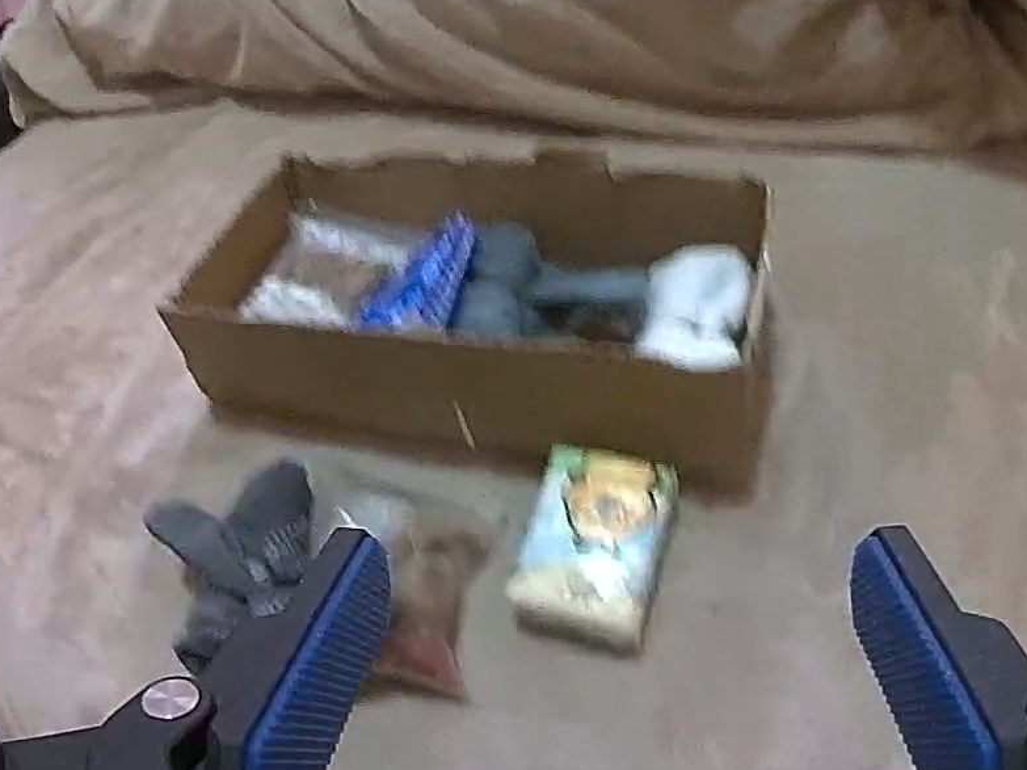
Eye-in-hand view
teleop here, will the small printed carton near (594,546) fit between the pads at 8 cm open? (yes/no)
yes
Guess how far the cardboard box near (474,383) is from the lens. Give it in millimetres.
295 mm
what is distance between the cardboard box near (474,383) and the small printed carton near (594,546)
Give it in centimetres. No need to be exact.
7 cm
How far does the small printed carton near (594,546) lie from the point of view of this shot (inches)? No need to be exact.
11 in
